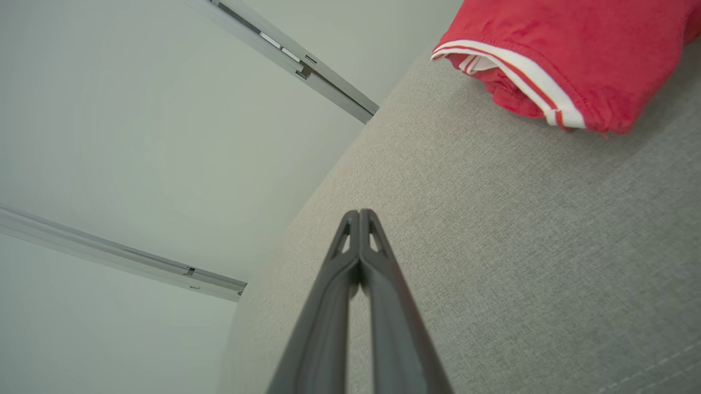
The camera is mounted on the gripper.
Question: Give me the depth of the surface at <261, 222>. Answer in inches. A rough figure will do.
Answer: 44

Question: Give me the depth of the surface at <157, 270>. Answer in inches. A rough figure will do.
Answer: 45

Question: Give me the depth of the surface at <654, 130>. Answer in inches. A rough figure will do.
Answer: 6

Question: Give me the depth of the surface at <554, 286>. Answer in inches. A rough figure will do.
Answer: 6

